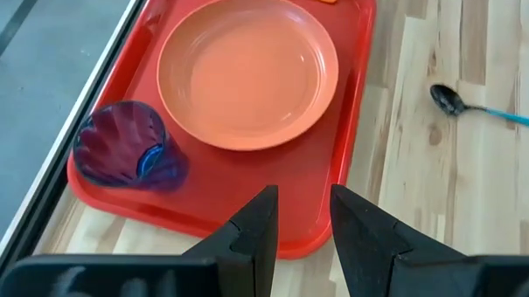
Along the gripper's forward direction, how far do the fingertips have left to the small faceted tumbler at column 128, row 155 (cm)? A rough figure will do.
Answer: 23 cm
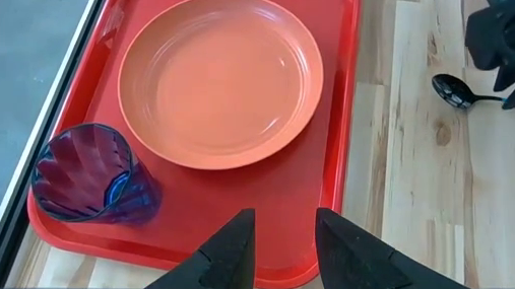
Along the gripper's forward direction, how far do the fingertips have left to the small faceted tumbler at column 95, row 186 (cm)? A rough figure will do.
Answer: 24 cm
